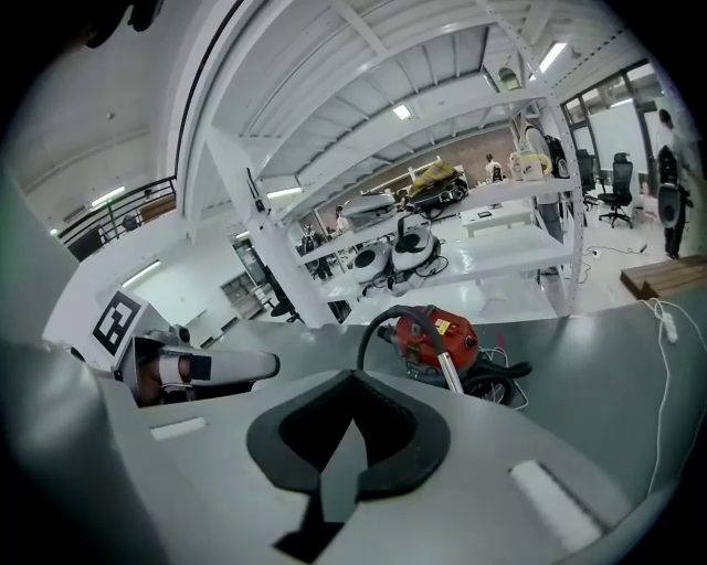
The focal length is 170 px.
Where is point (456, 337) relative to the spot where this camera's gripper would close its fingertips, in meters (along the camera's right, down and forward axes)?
(0.331, 0.107, 0.356)

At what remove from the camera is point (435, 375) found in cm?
46.5

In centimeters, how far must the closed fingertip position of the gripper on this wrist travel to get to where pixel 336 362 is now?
121.7

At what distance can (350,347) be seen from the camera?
1.283 meters

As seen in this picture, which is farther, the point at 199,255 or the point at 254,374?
the point at 199,255

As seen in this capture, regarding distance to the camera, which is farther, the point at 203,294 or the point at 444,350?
the point at 203,294

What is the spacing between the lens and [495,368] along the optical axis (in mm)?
420

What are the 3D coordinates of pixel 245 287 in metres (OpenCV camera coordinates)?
(-3.115, 0.035, 4.325)

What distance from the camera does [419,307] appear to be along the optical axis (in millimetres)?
635

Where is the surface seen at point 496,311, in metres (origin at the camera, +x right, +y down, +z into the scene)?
(1.054, 0.188, 1.000)

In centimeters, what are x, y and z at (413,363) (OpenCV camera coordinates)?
(20.7, 26.7, 52.5)

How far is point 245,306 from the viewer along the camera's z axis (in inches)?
164.73

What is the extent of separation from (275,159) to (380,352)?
5.406 feet

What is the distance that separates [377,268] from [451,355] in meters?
0.839

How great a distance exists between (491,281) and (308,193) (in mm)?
1727

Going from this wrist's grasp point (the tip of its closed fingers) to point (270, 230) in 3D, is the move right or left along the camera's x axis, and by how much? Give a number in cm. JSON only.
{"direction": "left", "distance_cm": 73.7}

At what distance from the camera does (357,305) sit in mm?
2137

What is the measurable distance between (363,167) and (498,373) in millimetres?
1379

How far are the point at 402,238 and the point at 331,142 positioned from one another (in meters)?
1.227

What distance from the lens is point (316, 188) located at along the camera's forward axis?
970 millimetres

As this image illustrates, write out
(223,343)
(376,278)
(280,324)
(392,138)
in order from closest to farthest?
(392,138) < (376,278) < (280,324) < (223,343)

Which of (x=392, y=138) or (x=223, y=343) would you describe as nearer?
(x=392, y=138)

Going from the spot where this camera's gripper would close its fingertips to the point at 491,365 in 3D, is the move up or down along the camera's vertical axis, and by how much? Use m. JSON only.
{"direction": "down", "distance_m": 0.218}

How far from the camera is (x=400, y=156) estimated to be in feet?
3.586

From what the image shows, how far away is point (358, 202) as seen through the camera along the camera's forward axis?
1178 millimetres

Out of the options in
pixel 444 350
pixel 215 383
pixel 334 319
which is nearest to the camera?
pixel 215 383

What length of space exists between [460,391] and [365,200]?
124.7 cm
